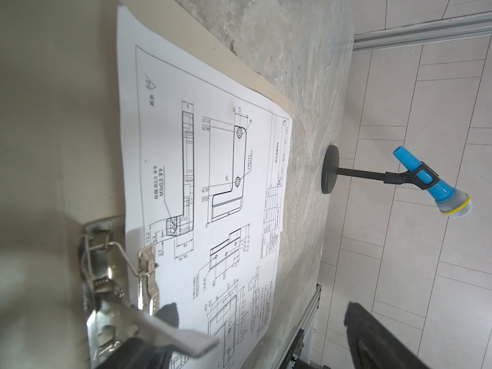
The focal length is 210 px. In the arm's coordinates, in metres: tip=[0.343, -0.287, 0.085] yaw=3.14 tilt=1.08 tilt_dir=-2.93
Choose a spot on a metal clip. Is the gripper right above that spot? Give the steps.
Metal clip: at (113, 271)
Going straight down, the gripper lands at: (158, 267)
Offset right in the picture ≈ -0.023 m
Offset up in the picture ≈ 0.012 m
Picture right, in the arm's axes = (cos(yaw), sin(yaw)) = (cos(3.14), sin(3.14)) = (-1.000, 0.002)
Picture up, in the arm's axes = (-sin(yaw), cos(yaw)) = (-0.002, -1.000)
Move = offset right × picture right + offset up × picture up = -0.023 × (-1.000, 0.002) + 0.012 × (-0.002, -1.000) = (0.023, -0.012) m
New position = tip + move = (0.343, -0.287) + (0.023, -0.012) = (0.366, -0.299) m
Distance to move = √(0.023² + (-0.012)²) = 0.026 m
Lined up (within 0.02 m)? 0.026 ≥ 0.02, so no
